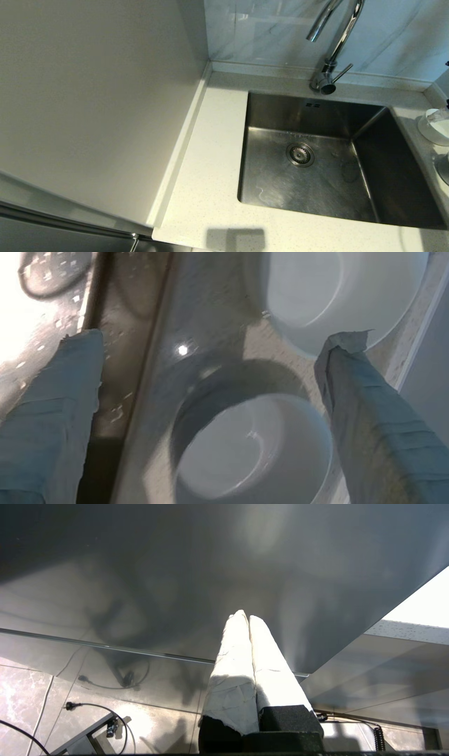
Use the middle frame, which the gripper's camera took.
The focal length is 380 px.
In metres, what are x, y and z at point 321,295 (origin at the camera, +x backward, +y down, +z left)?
(-0.305, -0.065, -0.075)

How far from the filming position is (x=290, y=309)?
0.297 metres

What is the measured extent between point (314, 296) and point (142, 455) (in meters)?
0.180

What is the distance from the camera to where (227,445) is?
31.3 cm

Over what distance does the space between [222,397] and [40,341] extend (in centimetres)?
25.1

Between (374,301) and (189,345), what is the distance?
15.5cm

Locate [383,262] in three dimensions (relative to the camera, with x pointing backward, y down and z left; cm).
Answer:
(-30.9, -9.1, -12.2)

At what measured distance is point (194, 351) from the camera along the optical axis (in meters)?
0.273

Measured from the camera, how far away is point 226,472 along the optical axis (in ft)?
1.054

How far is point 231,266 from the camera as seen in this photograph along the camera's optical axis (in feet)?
0.870

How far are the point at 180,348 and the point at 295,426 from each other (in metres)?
0.128

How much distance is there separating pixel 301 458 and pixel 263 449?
0.103 feet

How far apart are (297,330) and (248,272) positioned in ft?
0.212

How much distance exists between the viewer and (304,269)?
29.1 cm

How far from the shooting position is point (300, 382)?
322mm

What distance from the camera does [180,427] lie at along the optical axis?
285 mm

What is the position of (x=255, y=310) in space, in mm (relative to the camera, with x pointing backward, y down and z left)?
(-284, -50, -22)

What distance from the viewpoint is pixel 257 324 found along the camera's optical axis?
0.947 feet
